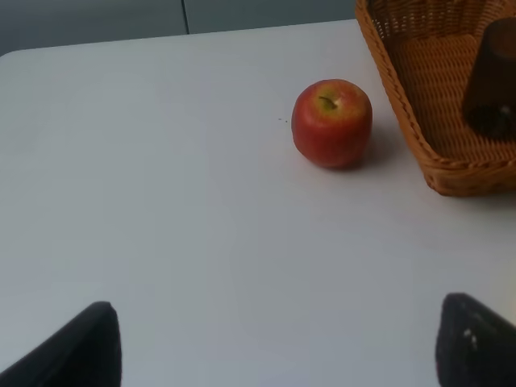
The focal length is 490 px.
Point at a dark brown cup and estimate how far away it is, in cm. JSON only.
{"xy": [493, 76], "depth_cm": 46.0}
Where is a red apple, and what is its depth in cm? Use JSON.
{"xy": [331, 122], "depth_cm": 45.5}
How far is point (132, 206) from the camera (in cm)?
47.8
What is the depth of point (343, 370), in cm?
37.1
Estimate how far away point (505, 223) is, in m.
0.454
